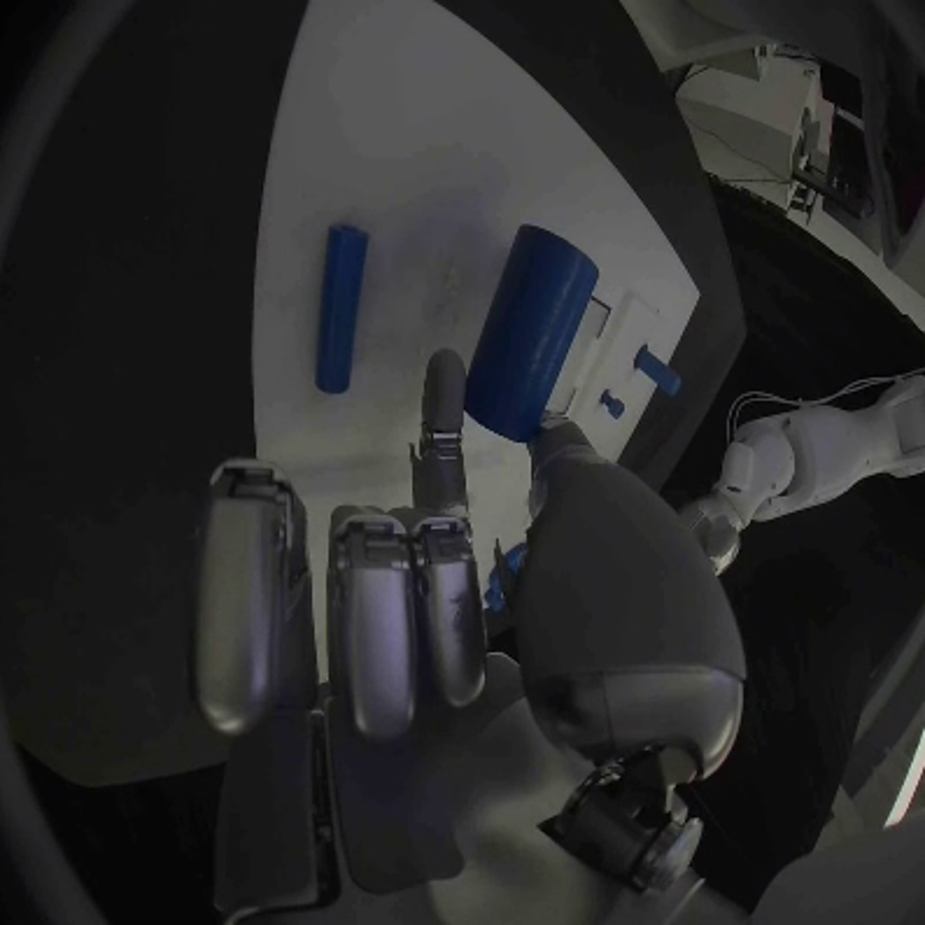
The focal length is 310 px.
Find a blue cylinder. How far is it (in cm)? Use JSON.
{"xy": [346, 255], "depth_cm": 9.0}
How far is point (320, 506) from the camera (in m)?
0.15
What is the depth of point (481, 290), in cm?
14.6
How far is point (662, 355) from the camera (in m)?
0.30
